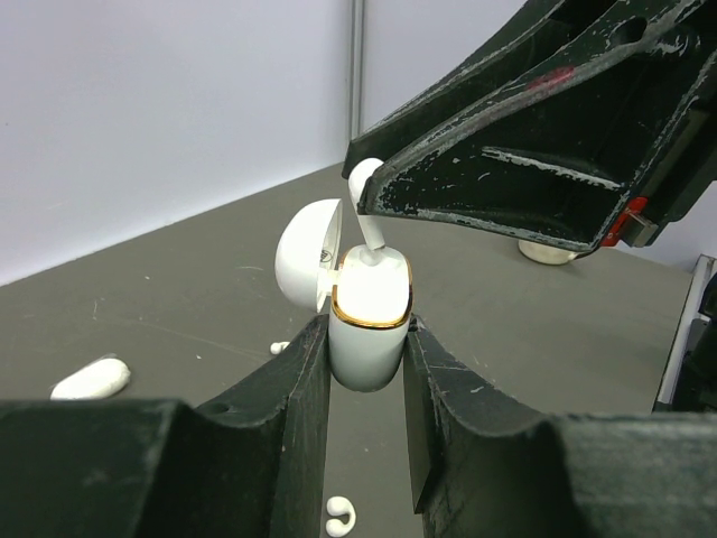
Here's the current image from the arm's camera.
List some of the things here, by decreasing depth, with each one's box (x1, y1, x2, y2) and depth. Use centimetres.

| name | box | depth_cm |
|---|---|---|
| small white plastic part | [50, 355, 130, 400] | 41.6 |
| small white plastic part | [348, 158, 385, 251] | 13.8 |
| white round object | [274, 200, 342, 312] | 12.2 |
| white round object | [328, 245, 412, 392] | 11.7 |

